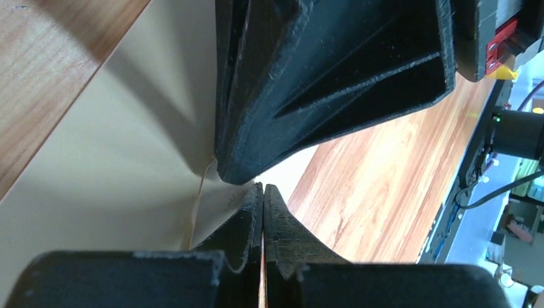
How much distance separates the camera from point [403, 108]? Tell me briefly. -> Maybe 0.104 m.
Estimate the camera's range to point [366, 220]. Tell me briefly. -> I'd estimate 0.255 m.
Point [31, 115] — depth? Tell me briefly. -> Maybe 0.084 m.
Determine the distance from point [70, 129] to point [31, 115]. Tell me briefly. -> Estimated: 0.010 m.
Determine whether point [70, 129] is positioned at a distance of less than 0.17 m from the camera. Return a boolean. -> true
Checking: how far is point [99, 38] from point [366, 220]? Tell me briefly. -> Estimated: 0.219 m.
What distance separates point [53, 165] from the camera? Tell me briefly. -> It's about 0.090 m away.
